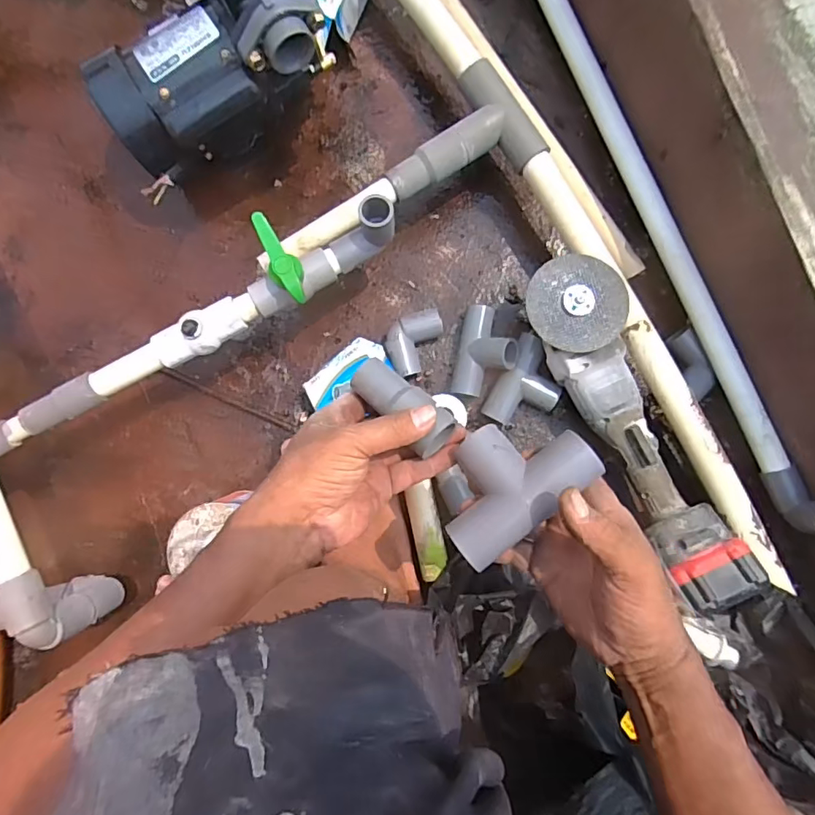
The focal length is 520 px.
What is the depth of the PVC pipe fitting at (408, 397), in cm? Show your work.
Edges: (362, 363), (444, 445)
True size ~ 9.0 cm
Size in pixels = sqrt((444 - 362)**2 + (445 - 363)**2) = 116 px
Depth = focal length * true size / size in pixels = 520 * 9.0 / 116 = 40.3 cm
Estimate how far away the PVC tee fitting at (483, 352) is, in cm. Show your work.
Edges: (492, 306), (472, 401)
True size ~ 10.7 cm
Size in pixels = sqrt((492 - 472)**2 + (401 - 306)**2) = 97 px
Depth = focal length * true size / size in pixels = 520 * 10.7 / 97 = 57.4 cm
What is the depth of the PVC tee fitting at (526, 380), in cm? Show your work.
Edges: (537, 337), (492, 422)
True size ~ 10.7 cm
Size in pixels = sqrt((537 - 492)**2 + (422 - 337)**2) = 96 px
Depth = focal length * true size / size in pixels = 520 * 10.7 / 96 = 58.0 cm
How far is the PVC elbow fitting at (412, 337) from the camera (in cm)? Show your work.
Edges: (435, 308), (399, 374)
True size ~ 8.6 cm
Size in pixels = sqrt((435 - 399)**2 + (374 - 308)**2) = 75 px
Depth = focal length * true size / size in pixels = 520 * 8.6 / 75 = 59.6 cm
